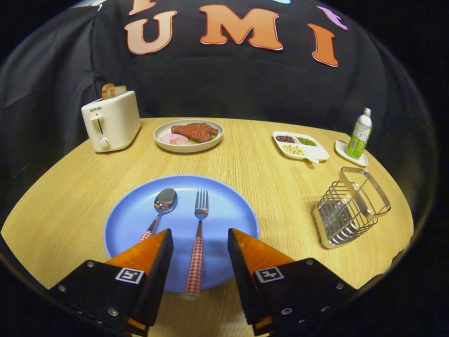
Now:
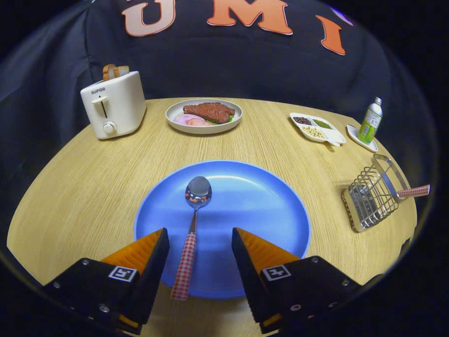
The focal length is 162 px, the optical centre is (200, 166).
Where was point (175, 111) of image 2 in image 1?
[163, 130]
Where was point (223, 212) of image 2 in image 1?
[185, 219]
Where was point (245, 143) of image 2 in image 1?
[220, 161]
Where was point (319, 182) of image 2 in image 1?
[288, 198]
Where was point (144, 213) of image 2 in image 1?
[115, 216]
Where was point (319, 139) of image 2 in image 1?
[298, 157]
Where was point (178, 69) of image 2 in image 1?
[174, 89]
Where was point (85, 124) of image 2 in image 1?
[86, 136]
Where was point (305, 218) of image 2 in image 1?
[256, 233]
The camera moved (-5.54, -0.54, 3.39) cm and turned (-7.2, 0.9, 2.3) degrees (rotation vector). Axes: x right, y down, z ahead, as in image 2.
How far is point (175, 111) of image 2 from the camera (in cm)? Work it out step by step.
Same point in image 1: (163, 130)
Lens distortion: too large to triangulate
Estimated depth ≈ 43.6 cm
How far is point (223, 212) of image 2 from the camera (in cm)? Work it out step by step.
Same point in image 1: (185, 219)
Lens distortion: too large to triangulate
Estimated depth ≈ 19.7 cm
